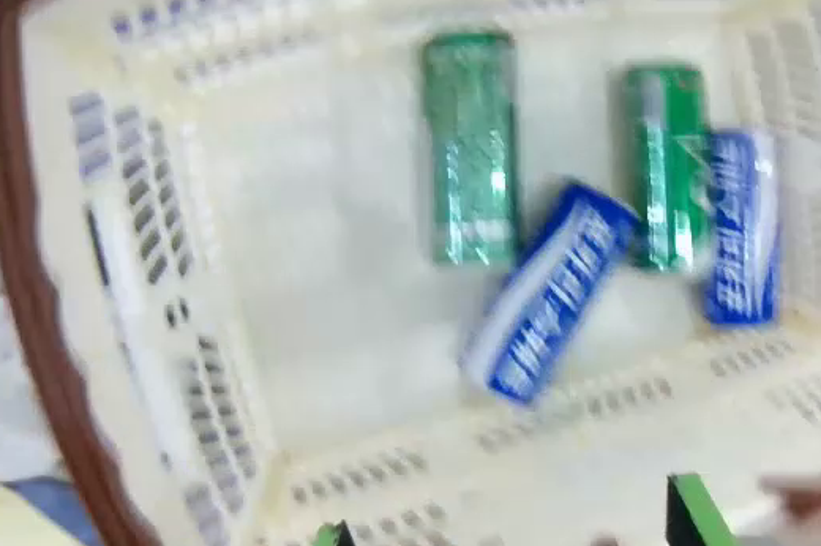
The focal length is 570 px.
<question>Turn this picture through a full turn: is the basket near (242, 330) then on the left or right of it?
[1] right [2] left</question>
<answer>[2]</answer>
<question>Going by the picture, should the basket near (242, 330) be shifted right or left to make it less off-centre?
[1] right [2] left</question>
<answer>[1]</answer>
